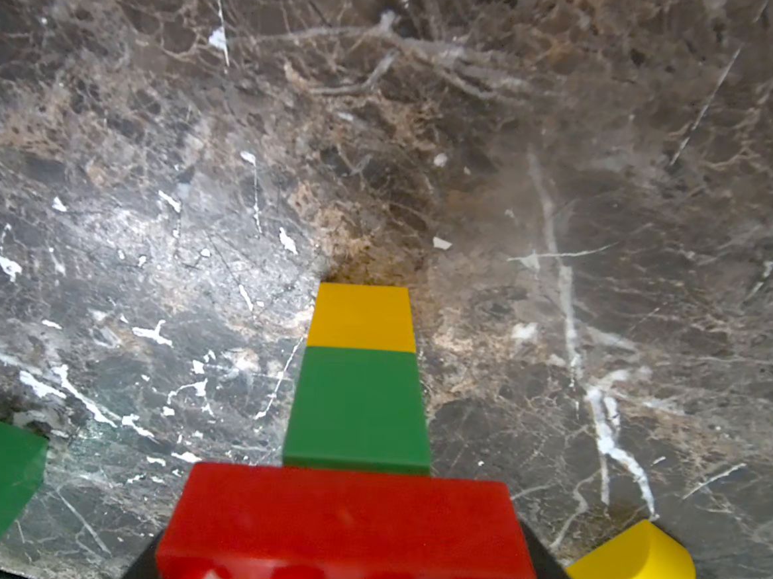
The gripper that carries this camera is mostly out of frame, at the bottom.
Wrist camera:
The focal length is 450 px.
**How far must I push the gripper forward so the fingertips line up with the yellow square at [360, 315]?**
0.062 m

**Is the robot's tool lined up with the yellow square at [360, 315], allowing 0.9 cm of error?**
nope

